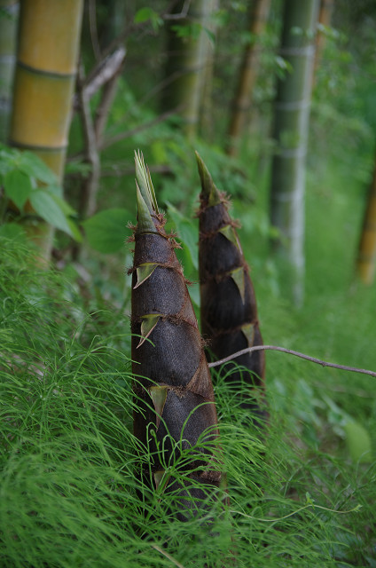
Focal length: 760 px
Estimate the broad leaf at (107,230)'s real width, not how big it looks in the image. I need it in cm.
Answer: ~7.0 centimetres
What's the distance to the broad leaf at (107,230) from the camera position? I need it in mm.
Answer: ~1070 millimetres
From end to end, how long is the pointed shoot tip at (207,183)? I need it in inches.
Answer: ~2.7 inches
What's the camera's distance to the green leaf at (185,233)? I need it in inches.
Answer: ~39.7 inches
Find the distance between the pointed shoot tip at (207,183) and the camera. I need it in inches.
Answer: ~37.1 inches
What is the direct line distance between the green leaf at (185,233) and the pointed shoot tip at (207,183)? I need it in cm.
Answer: ~9.2 centimetres
